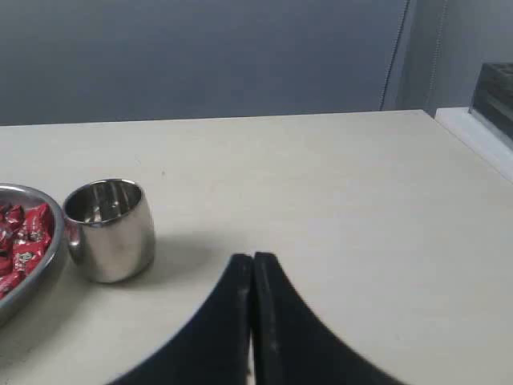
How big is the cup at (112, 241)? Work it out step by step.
Physical size ~ 9.4 cm
Edge pixels: (100, 180), (120, 281)
Size in the image = sqrt((120 - 100)**2 + (281 - 180)**2) = 103 px
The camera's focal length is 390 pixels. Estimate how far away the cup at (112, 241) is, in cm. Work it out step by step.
Depth = focal length * physical size / size in the image = 390 * 9.4 / 103 = 35.6 cm
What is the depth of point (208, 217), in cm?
44.7
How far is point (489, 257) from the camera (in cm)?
39.5
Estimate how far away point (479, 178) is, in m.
0.52
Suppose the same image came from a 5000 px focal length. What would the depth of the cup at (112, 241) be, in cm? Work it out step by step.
Depth = focal length * physical size / size in the image = 5000 * 9.4 / 103 = 456.3 cm
